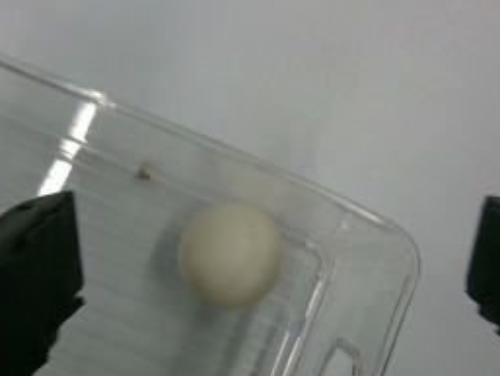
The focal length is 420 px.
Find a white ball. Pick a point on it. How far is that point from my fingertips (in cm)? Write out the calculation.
Where the fingertips would meet: at (271, 225), depth: about 11.4 cm
White ball: at (230, 250), depth: about 15.5 cm
Ahead = object depth - fingertip depth = 15.5 - 11.4 = 4.1 cm
Right of the fingertips: about -1.1 cm
Down from the fingertips: about 1.2 cm
Distance = sqrt(ahead^2 + right^2 + down^2) = sqrt(4.1^2 + (-1.1)^2 + 1.2^2) = 4.4 cm
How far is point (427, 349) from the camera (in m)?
0.188
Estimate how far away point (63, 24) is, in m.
0.191
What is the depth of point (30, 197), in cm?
18.2
